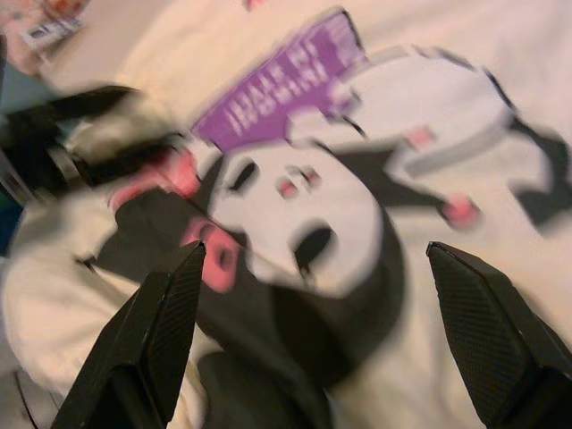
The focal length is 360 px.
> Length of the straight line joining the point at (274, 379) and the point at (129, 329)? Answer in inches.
3.9 inches
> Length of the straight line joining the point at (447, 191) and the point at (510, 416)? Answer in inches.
4.0 inches
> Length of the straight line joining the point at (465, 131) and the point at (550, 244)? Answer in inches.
2.6 inches
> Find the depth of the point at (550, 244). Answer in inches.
4.9 inches
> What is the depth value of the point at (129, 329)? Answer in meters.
0.072 meters
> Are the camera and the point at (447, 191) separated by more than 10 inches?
no
